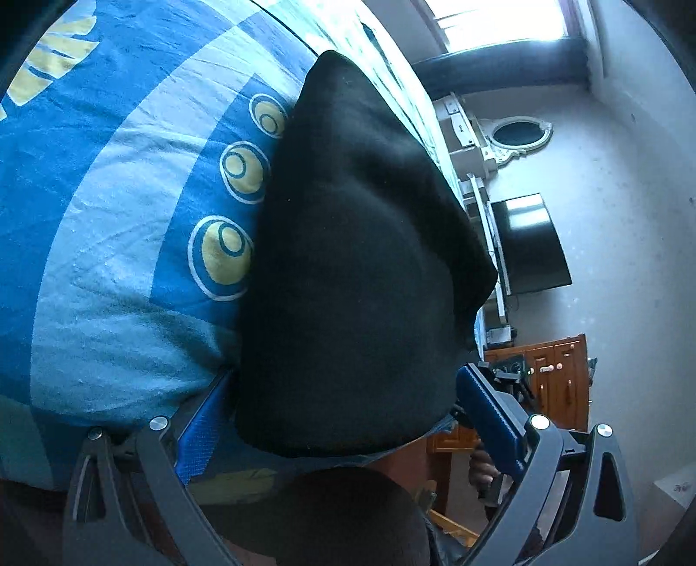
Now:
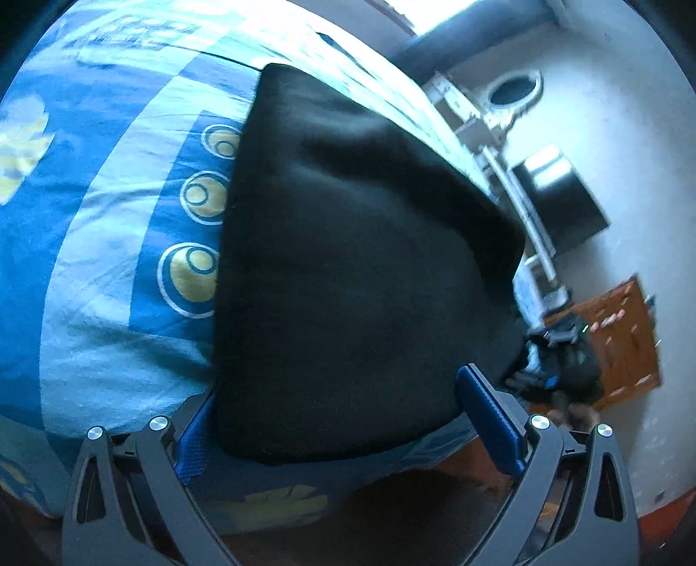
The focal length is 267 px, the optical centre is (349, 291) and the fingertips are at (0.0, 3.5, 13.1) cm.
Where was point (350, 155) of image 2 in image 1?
[386, 175]
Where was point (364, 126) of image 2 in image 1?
[403, 149]
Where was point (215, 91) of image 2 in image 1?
[268, 57]
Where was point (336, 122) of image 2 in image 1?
[383, 138]
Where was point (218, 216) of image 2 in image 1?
[252, 195]
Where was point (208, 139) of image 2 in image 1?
[254, 107]
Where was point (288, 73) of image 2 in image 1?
[351, 70]
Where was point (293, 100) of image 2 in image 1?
[351, 102]
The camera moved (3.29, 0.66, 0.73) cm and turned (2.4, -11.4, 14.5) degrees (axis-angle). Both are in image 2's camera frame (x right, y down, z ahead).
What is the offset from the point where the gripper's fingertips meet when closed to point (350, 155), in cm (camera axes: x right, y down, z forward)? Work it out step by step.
Same point in image 1: (386, 175)
Lens distortion: small
Without the rotation = (386, 175) rotated by (-2.4, 11.4, -14.5) degrees = (410, 172)
Shift in x = 410 - 350 = 60 px
Pixels from centre = 410 - 349 = 61 px
Depth = (focal length * move right - pixels from centre * move ahead) / shift = (267 * 3.29 - 61 * 0.73) / 60 = (878.43 - 44.53) / 60 = 833.9 / 60 = 13.9 cm
Right of the camera ≈ 0.1 cm
Down from the camera ≈ -7.8 cm
Offset = (right, down, depth) - fingertips = (0.1, -7.8, 13.9) - (0.0, 3.5, 13.1) = (0.1, -11.3, 0.8) cm
Would closing now pinch that exact spot? no
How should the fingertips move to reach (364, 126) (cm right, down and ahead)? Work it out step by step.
Same point in image 1: (403, 149)
Lens distortion: noticeable, but triangulation still works here
Without the rotation = (403, 149) rotated by (-2.4, 11.4, -14.5) degrees = (421, 141)
Shift in x = 421 - 364 = 57 px
Pixels from centre = 421 - 349 = 72 px
Depth = (focal length * move right - pixels from centre * move ahead) / shift = (267 * 3.29 - 72 * 0.73) / 57 = (878.43 - 52.56) / 57 = 825.87 / 57 = 14.5 cm
Right of the camera ≈ 0.9 cm
Down from the camera ≈ -10.3 cm
Offset = (right, down, depth) - fingertips = (0.9, -10.3, 14.5) - (0.0, 3.5, 13.1) = (0.9, -13.8, 1.4) cm
Would closing now pinch that exact spot? no
